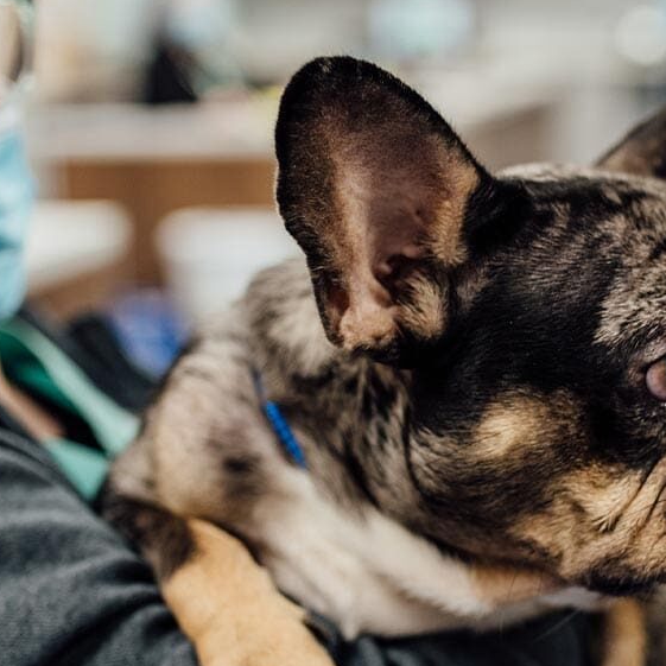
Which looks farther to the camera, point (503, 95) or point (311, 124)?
point (503, 95)

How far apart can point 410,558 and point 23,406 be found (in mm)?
615

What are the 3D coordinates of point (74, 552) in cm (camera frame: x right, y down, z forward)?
(-22, 19, 100)

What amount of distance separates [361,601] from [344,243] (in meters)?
0.35

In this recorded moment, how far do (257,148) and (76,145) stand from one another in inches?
36.9

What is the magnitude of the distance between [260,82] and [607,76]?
338 cm

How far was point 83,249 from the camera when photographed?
3064 mm

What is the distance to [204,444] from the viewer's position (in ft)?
3.78

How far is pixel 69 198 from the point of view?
598 cm

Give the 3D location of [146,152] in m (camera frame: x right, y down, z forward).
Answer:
(-0.90, -0.87, 5.89)

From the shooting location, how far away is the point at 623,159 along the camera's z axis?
4.02 ft

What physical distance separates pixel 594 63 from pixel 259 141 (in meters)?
5.89

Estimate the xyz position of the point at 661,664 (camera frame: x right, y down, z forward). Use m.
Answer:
(0.32, 0.32, 1.16)

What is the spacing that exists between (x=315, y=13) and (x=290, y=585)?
35.9 ft

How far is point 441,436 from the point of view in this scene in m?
1.00

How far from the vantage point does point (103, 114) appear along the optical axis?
6.99 meters

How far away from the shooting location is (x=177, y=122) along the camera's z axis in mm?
6487

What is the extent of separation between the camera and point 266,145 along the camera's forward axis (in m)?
5.72

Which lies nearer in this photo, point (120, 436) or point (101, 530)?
point (101, 530)

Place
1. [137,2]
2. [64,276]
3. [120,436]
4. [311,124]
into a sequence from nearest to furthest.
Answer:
[311,124]
[120,436]
[64,276]
[137,2]

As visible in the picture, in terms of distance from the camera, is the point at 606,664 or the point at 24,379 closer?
the point at 606,664

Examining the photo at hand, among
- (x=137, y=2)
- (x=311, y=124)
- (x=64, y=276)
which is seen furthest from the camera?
(x=137, y=2)

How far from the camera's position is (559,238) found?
98 centimetres
